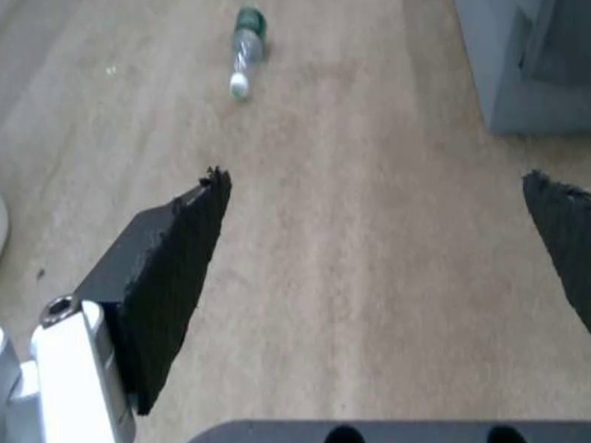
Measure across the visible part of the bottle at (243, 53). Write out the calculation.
Real size: about 5.8 cm
Opposite edges: (232, 52), (263, 55)
Apparent size = sqrt((263 - 232)^2 + (55 - 52)^2) = 31 px
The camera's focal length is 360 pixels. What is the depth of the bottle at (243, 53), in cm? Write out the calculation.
Depth = focal length * real size / apparent size = 360 * 5.8 / 31 = 67.4 cm
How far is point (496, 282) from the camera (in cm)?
45.6
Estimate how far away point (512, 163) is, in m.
0.55
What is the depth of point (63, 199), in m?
0.58
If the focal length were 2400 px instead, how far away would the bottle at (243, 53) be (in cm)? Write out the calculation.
Depth = focal length * real size / apparent size = 2400 * 5.8 / 31 = 449.0 cm
